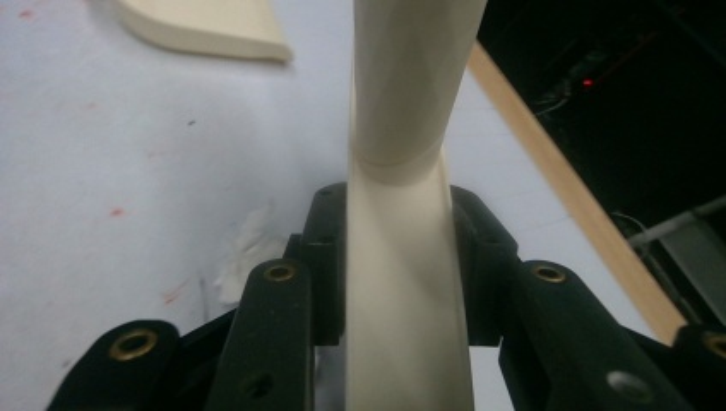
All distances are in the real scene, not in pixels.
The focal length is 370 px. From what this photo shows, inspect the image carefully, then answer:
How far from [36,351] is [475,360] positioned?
0.184 m

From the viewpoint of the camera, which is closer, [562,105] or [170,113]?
[170,113]

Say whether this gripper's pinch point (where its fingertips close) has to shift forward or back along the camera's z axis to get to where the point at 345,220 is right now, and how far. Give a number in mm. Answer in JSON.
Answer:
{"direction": "back", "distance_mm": 20}

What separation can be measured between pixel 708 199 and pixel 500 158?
136.0 cm

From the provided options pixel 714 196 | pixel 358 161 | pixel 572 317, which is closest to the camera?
pixel 572 317

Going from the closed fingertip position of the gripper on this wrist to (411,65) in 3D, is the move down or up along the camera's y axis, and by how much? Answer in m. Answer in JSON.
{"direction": "up", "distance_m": 0.033}

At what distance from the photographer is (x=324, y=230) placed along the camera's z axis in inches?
3.33

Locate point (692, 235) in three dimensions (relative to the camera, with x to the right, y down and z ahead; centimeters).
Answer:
(111.8, 10.2, 125.0)

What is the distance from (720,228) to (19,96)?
166.7 cm

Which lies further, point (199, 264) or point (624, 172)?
point (624, 172)

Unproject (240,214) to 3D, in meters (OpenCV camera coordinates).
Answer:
(-0.059, 0.005, 0.181)

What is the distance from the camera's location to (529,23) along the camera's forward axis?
128.3 cm

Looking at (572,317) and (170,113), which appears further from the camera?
(170,113)

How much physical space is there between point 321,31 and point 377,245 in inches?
10.20

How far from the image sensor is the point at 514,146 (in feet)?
1.094

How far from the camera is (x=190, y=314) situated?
0.484ft

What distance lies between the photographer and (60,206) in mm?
148

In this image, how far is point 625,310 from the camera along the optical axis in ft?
0.895

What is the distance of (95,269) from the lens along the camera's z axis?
14.2 cm

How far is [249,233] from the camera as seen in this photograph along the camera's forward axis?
6.99 inches

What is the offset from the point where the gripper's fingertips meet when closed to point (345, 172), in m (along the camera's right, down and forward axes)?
(-0.019, -0.027, 0.114)

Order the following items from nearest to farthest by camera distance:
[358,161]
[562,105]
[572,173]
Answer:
[358,161], [572,173], [562,105]

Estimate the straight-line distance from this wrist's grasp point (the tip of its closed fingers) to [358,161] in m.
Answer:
0.023

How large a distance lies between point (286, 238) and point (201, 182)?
0.050m

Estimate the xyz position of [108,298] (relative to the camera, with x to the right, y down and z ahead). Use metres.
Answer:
(-0.095, 0.035, 0.138)

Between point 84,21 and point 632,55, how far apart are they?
1896 mm

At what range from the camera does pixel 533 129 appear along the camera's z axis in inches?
16.05
